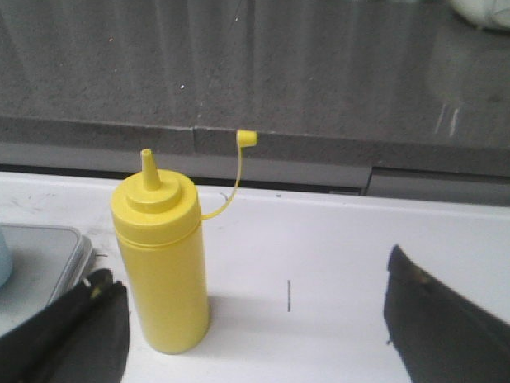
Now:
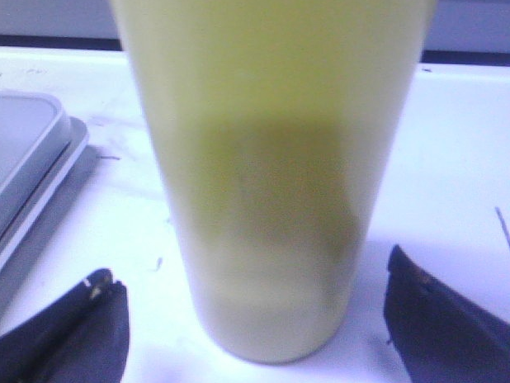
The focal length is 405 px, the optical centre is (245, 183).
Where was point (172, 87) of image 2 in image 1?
[137, 271]
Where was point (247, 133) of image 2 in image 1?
[157, 281]
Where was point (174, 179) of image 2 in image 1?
[137, 289]
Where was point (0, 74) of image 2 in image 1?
[30, 197]
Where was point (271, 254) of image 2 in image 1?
[169, 311]
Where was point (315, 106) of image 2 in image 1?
[174, 274]
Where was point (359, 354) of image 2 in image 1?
[212, 348]
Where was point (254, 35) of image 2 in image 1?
[156, 265]
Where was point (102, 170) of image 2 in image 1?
[98, 263]
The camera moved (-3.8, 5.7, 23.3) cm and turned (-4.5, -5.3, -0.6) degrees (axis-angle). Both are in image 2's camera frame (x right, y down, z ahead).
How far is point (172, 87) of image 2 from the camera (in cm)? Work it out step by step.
Match in image 1: (137, 271)
Lens distortion: small
Corrected for the turn = (137, 271) rotated by (4.5, 5.3, 0.6) degrees = (177, 236)
Shift in y = 236 - 87 = 149 px
Pixels from centre = 236 - 183 = 53 px
Depth = (focal length × move down - pixels from centre × move ahead) / shift = (405 × 5.7 - 53 × 23.3) / 149 = (2308.5 - 1234.9) / 149 = 1073.6 / 149 = 7.2 cm
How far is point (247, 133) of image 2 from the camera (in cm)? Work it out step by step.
Match in image 1: (157, 281)
Lens distortion: small
Corrected for the turn = (157, 281) rotated by (4.5, 5.3, 0.6) degrees = (196, 246)
Shift in y = 246 - 133 = 113 px
Pixels from centre = 246 - 183 = 63 px
Depth = (focal length × move down - pixels from centre × move ahead) / shift = (405 × 5.7 - 63 × 23.3) / 113 = (2308.5 - 1467.9) / 113 = 840.6 / 113 = 7.4 cm
